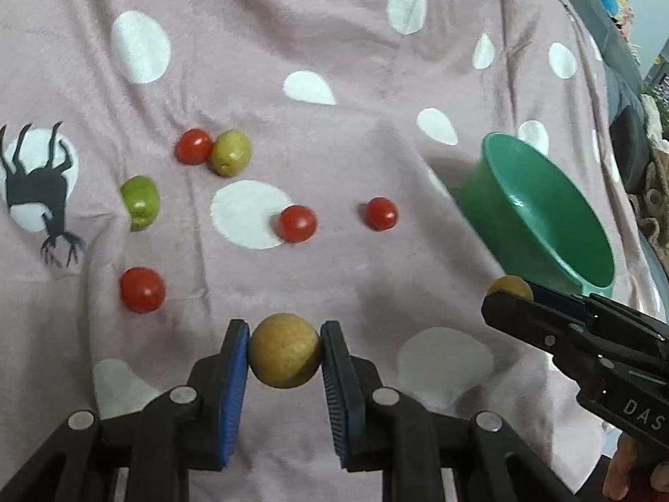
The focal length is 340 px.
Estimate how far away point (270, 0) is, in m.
0.285
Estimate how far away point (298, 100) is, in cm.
33.5
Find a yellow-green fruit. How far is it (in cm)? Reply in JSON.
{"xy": [231, 152], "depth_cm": 26.9}
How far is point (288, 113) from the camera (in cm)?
31.8
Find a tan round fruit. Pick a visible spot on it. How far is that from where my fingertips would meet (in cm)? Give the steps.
Where the fingertips would meet: at (287, 335), depth: about 13.1 cm
Tan round fruit: at (285, 350), depth: about 10.6 cm
Ahead = object depth - fingertip depth = 10.6 - 13.1 = -2.5 cm
Right of the fingertips: about 0.0 cm
Down from the fingertips: about -0.1 cm
Straight-line distance = sqrt(ahead^2 + right^2 + down^2) = sqrt((-2.5)^2 + 0.0^2 + (-0.1)^2) = 2.5 cm
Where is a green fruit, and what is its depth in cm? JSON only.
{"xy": [142, 201], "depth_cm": 22.2}
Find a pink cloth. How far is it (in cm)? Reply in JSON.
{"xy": [232, 20], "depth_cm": 29.8}
